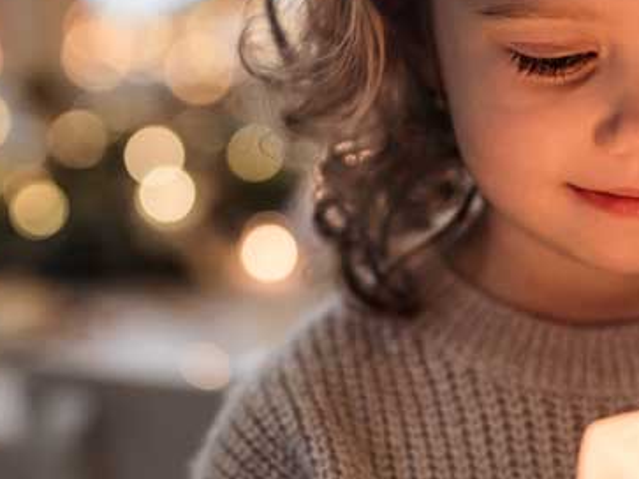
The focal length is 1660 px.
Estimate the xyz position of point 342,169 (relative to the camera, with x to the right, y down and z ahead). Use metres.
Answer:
(0.01, -0.04, 1.05)

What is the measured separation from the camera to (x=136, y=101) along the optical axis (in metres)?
2.58

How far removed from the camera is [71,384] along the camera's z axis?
4.57 feet

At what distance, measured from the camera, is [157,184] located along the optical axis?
2.17 m

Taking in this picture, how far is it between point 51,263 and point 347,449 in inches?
50.3

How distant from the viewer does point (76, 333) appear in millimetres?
1899

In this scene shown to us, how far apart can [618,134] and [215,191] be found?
1.46 m

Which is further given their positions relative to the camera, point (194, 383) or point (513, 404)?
point (194, 383)

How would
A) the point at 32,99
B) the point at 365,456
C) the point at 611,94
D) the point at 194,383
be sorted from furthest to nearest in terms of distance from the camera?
the point at 32,99 → the point at 194,383 → the point at 365,456 → the point at 611,94

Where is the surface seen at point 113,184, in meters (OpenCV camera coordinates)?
(-0.27, -0.07, 2.18)

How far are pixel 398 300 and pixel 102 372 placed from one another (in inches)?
18.1

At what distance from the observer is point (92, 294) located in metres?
2.10

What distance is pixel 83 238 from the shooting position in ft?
7.01

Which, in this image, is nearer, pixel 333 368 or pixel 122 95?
pixel 333 368

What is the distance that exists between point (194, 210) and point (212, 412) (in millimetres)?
842

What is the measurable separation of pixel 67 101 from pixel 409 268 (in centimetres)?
150

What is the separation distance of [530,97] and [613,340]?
0.61 feet

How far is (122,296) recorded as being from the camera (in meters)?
2.09

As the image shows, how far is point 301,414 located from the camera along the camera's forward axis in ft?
3.08

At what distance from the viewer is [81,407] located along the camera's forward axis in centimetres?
140

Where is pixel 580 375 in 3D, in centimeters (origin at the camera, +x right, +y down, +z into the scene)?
(15, 8, 94)

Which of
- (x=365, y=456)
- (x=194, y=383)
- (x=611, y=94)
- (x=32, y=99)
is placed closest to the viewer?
(x=611, y=94)

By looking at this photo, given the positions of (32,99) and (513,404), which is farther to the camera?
(32,99)
